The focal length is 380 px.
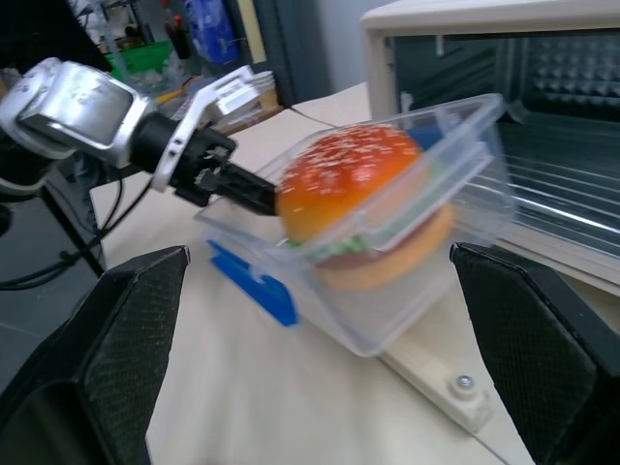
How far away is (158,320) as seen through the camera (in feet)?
0.266

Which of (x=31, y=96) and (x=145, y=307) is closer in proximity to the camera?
(x=145, y=307)

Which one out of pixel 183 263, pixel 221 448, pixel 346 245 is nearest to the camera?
pixel 183 263

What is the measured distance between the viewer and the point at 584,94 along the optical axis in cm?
37.4

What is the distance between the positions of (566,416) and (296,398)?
208 millimetres

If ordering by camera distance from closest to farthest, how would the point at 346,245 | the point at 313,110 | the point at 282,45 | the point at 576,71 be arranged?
the point at 346,245 → the point at 576,71 → the point at 313,110 → the point at 282,45

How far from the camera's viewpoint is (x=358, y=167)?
196 mm

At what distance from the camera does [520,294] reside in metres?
0.072

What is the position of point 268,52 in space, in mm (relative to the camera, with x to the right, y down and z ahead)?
(-98, -490, 1052)

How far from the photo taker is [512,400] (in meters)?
0.074

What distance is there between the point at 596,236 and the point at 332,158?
19.8cm

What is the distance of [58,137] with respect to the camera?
10.60 inches

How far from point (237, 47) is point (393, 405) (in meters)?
1.194

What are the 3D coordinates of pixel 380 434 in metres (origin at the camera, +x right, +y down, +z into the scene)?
(0.043, 0.117, 0.216)

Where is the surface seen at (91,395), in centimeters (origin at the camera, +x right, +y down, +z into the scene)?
(-3.2, 2.5, 5.7)

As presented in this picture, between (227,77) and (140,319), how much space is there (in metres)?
0.263

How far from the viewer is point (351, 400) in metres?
0.237

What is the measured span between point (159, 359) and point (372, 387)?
0.190 metres

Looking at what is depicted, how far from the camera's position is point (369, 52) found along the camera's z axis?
316mm

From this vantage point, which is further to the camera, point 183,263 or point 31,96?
point 31,96

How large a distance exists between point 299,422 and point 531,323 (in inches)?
7.80

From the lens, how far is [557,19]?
0.652 ft

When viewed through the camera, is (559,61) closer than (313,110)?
Yes
